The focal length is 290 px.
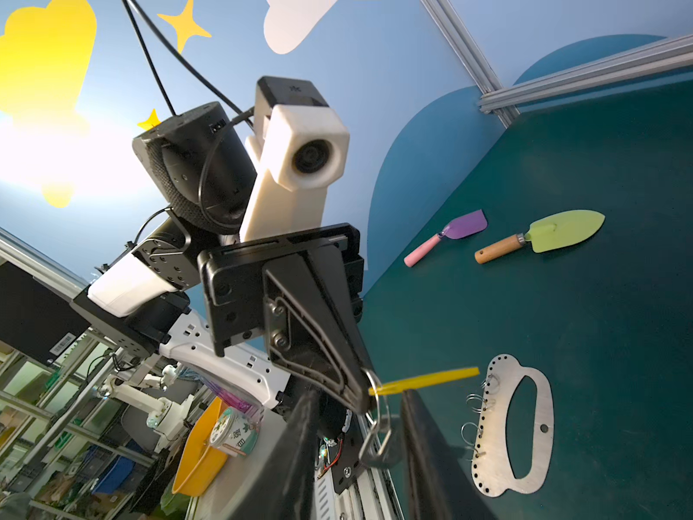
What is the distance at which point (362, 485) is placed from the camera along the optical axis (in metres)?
0.459

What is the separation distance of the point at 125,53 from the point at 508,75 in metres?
0.865

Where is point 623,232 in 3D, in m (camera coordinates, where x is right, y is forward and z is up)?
(0.364, 0.368, 0.034)

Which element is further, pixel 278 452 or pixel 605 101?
pixel 605 101

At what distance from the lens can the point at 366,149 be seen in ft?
2.420

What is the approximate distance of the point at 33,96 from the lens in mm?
584

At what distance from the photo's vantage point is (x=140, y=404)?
4.045ft

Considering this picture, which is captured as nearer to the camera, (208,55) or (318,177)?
(318,177)

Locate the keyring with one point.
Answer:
[543,395]

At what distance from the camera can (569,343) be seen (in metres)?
0.347

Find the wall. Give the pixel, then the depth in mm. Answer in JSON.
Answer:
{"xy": [27, 148], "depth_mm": 610}

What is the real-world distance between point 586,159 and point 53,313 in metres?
1.200

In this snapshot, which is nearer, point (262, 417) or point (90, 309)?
point (90, 309)

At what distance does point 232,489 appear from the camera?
0.726 meters

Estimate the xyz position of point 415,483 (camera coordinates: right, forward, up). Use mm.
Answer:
(15, 67, -45)

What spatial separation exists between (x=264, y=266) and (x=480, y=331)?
40.2cm

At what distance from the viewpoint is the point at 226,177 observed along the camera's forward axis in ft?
0.656

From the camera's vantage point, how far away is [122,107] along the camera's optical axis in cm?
61.7

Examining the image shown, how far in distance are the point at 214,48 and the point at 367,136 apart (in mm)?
387
